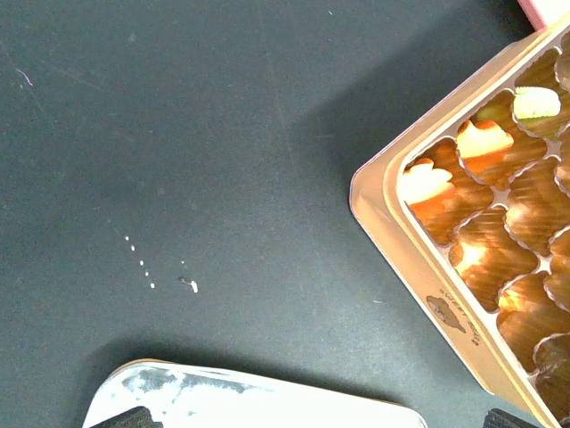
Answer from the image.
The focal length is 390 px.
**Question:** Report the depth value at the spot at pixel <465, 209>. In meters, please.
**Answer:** Depth: 0.195 meters.

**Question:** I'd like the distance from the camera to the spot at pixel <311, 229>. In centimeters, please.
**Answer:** Depth: 22.0 centimeters.

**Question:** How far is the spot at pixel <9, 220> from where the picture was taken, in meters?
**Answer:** Maybe 0.189 meters.

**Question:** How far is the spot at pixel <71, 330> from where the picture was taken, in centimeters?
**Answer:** It's 19.4 centimeters away.

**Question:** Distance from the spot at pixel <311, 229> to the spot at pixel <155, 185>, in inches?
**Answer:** Roughly 3.4 inches.

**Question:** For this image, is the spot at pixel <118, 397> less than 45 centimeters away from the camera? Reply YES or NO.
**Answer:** YES

